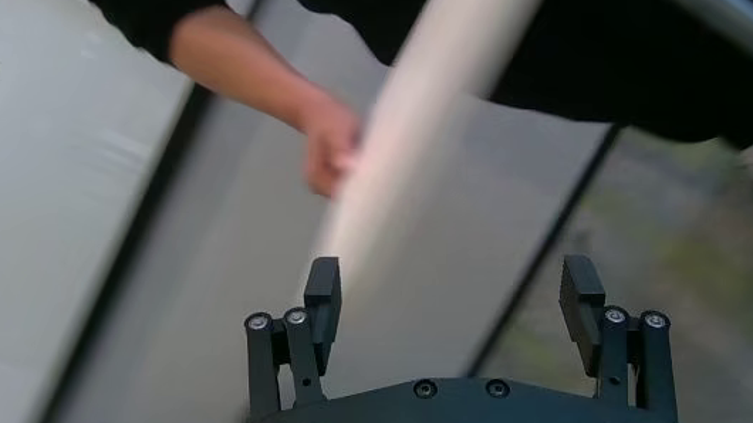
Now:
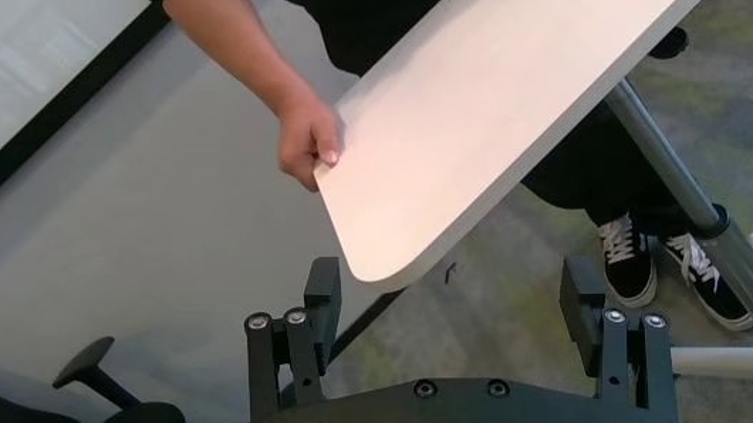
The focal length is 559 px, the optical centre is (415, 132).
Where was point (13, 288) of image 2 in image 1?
[169, 364]
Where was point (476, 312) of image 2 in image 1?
[624, 279]
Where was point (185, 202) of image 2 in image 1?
[295, 243]
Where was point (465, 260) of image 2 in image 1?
[593, 224]
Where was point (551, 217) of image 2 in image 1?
[680, 155]
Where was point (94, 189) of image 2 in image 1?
[208, 255]
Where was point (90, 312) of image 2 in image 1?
[242, 370]
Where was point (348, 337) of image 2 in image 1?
[497, 331]
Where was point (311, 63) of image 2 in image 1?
[373, 69]
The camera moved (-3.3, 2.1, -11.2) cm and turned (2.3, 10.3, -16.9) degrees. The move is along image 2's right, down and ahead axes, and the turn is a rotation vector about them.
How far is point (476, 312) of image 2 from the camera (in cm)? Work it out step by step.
Match in image 1: (624, 279)
Lens distortion: small
Without the rotation = (624, 279) rotated by (-2.3, -10.3, 16.9) degrees = (466, 335)
Parallax in y = 335 - 312 = 23 px
Pixels from centre = 335 - 132 = 203 px
Depth = (focal length * move down - pixels from centre * move ahead) / parallax = (559 * 2.1 - 203 * (-11.2)) / 23 = (1173.9 - (-2273.6)) / 23 = 3447.5 / 23 = 149.9 cm
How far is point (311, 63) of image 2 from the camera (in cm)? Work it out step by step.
Match in image 1: (373, 69)
Lens distortion: small
Without the rotation = (373, 69) rotated by (-2.3, -10.3, 16.9) degrees = (289, 65)
Parallax in x = 289 - 311 = -22 px
Pixels from centre = 289 - 415 = -126 px
Depth = (focal length * move right - pixels from centre * move ahead) / parallax = (559 * (-3.3) - (-126) * (-11.2)) / (-22) = (-1844.7 - 1411.2) / (-22) = -3255.9 / (-22) = 148.0 cm
